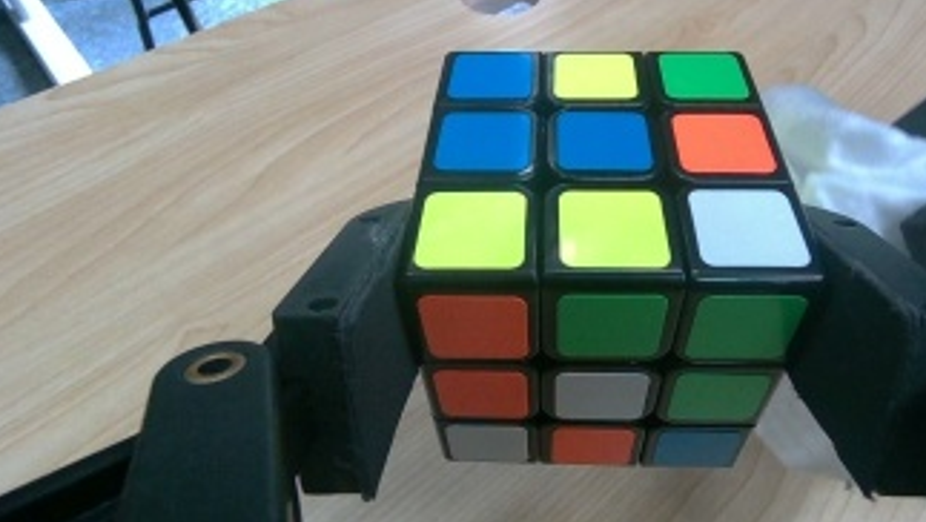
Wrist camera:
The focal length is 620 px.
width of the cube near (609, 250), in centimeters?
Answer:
~5.0cm
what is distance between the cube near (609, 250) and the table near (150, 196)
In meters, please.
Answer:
~0.261m
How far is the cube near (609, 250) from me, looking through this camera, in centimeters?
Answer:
~7.5cm
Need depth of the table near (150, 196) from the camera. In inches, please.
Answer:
~10.5in
